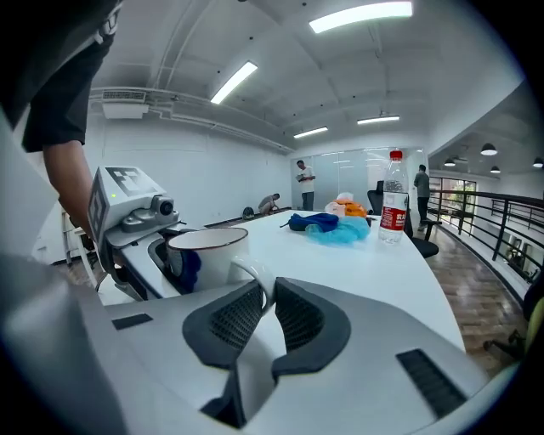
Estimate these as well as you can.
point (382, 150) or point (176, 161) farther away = point (382, 150)
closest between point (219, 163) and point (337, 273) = point (337, 273)
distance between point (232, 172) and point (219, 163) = 0.5 metres
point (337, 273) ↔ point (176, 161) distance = 3.9 metres
